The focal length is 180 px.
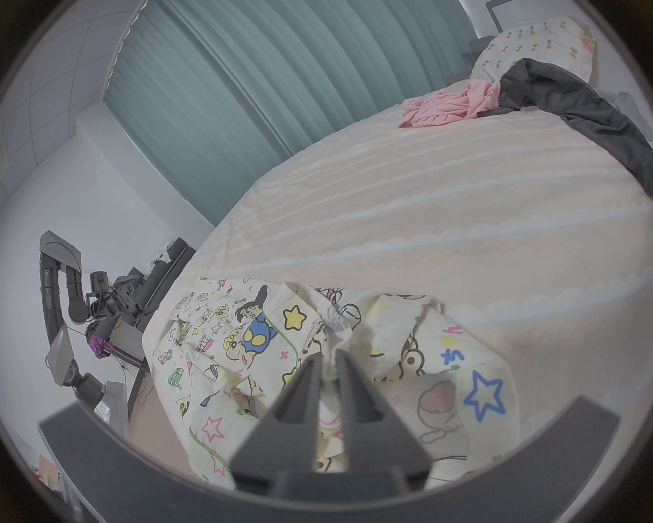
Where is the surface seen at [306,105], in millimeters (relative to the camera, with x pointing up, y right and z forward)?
(1159, -146, 1077)

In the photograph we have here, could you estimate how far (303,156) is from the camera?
0.949 meters

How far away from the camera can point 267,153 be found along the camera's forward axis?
55.86 inches

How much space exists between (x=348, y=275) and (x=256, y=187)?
1.124 metres

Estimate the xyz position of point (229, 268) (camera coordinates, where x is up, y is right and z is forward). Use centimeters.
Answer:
(-1.7, -23.8, 41.3)

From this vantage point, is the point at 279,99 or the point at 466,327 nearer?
the point at 466,327

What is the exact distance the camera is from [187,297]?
0.406m

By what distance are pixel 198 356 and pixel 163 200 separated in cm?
255.3

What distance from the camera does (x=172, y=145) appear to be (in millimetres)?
1392

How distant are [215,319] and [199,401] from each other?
0.450 feet

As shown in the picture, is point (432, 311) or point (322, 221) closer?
point (432, 311)

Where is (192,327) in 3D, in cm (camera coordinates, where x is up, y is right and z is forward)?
(-13.2, -26.6, 29.7)

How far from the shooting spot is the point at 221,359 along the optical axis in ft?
0.630

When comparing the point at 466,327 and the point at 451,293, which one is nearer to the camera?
the point at 466,327

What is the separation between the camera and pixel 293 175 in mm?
703

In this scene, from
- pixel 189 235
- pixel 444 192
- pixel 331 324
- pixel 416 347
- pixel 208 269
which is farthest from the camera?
pixel 189 235

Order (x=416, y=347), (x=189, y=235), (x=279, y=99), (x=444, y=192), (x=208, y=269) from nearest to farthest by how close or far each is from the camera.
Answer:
1. (x=416, y=347)
2. (x=444, y=192)
3. (x=208, y=269)
4. (x=279, y=99)
5. (x=189, y=235)

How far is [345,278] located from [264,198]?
637 mm

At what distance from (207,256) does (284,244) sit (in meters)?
0.514

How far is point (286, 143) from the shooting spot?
4.371 feet

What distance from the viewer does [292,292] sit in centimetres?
16.6

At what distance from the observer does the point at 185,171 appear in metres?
1.639

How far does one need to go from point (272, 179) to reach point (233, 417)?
1055 millimetres
